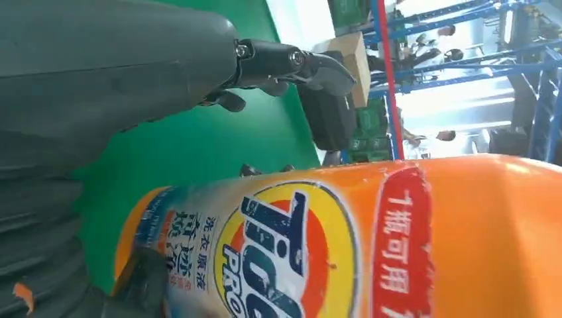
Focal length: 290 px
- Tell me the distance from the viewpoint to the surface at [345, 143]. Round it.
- 75 cm.
